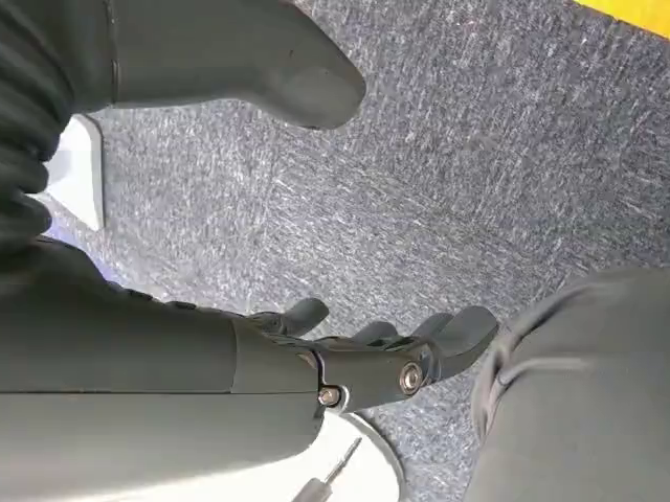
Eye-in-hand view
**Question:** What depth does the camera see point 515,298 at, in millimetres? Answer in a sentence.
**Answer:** I'd say 685 mm.

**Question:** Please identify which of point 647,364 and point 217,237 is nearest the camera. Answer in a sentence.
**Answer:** That's point 647,364.

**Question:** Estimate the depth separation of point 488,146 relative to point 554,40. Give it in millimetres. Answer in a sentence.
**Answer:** Point 488,146 is 95 mm farther back.

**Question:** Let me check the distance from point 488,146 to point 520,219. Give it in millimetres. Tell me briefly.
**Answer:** About 114 mm.

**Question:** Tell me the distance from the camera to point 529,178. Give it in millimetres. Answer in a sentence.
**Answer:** It's roughly 606 mm from the lens.

